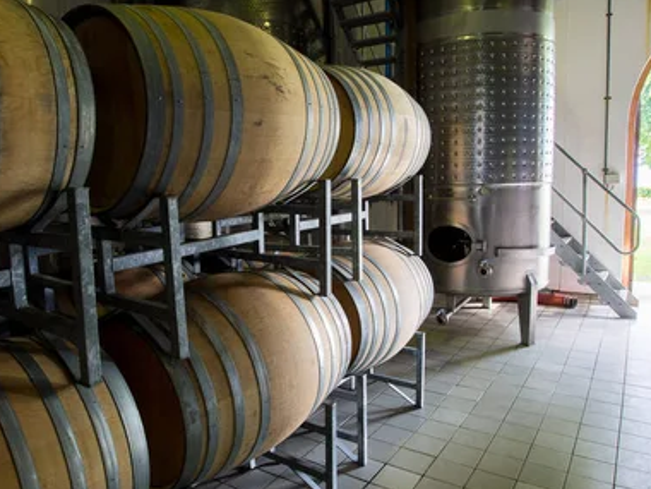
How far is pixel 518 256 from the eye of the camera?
485cm

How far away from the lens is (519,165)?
4720 millimetres

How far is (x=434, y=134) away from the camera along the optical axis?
15.6ft

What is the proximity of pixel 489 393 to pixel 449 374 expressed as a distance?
0.42m

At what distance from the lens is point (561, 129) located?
6.63 metres

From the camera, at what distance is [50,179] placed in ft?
3.92

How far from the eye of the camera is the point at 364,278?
2894mm

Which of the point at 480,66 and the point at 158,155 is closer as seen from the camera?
the point at 158,155

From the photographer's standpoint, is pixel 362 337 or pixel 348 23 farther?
pixel 348 23

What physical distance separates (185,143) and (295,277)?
109 centimetres

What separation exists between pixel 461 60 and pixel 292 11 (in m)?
1.72

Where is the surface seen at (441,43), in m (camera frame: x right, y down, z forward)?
(1.02, -1.79, 4.65)

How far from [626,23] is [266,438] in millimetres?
6435

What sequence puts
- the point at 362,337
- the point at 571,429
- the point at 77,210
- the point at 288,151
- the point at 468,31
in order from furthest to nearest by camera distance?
1. the point at 468,31
2. the point at 571,429
3. the point at 362,337
4. the point at 288,151
5. the point at 77,210

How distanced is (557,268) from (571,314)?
84cm

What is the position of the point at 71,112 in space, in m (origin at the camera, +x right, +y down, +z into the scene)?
(-0.60, -0.31, 1.18)

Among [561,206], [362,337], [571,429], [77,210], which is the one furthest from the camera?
[561,206]

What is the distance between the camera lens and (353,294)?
2.75 meters

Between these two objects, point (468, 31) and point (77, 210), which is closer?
point (77, 210)

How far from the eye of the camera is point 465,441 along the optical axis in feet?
11.0

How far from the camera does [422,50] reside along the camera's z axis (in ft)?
15.7

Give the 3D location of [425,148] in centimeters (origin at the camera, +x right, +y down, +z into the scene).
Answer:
(67, -65, 355)

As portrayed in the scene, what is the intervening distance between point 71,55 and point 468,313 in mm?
5746
